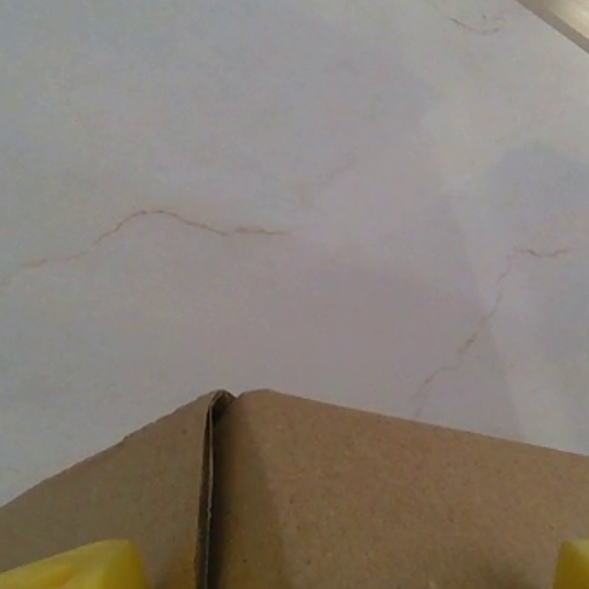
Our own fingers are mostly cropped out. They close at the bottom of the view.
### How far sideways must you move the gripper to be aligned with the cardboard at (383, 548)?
0.5 cm right

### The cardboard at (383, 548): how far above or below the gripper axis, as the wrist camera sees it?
0.7 cm up

